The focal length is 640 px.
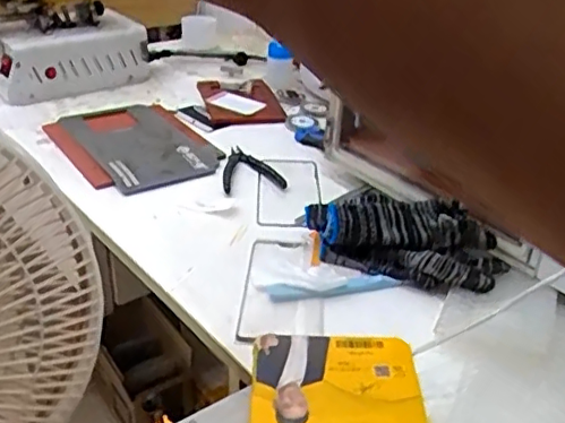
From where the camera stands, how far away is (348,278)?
1.973 ft

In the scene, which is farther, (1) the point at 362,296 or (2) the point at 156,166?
(2) the point at 156,166

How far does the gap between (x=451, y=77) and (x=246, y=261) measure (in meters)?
0.544

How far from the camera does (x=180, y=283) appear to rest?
0.593 metres

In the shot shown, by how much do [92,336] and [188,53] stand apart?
0.762 metres

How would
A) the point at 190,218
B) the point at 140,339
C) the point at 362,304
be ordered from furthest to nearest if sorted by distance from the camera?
the point at 140,339, the point at 190,218, the point at 362,304

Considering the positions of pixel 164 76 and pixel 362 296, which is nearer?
pixel 362 296

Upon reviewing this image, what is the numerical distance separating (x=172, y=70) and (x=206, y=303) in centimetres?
61.3

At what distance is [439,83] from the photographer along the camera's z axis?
0.104 metres

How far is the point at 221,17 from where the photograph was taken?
1384mm

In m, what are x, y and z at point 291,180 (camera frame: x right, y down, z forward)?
(0.011, -0.037, 0.767)

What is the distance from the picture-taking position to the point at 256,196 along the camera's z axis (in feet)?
2.425

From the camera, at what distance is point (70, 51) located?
0.972 meters

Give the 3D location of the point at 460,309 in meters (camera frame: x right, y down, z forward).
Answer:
(0.159, 0.088, 0.567)

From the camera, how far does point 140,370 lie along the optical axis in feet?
4.247

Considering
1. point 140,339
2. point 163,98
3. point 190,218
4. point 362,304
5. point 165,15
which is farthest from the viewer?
point 140,339

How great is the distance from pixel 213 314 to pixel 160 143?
0.330m

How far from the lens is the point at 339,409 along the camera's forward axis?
0.379m

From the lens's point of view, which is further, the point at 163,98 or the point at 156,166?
the point at 163,98

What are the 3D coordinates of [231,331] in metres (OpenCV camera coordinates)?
(-0.042, 0.100, 0.530)

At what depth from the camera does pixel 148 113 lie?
2.918ft

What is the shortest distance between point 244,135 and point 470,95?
78.4 centimetres

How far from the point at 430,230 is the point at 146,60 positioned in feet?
2.006
